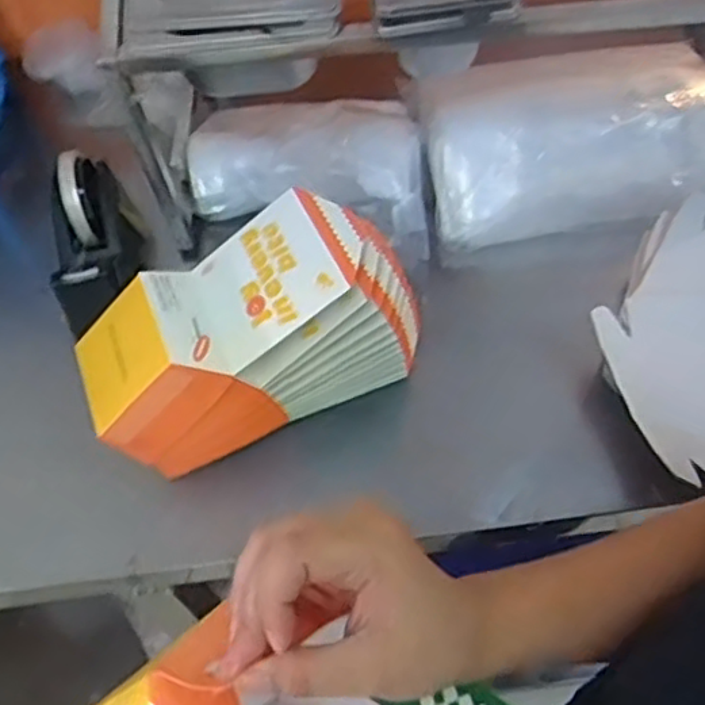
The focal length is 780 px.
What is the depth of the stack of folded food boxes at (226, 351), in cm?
61.5
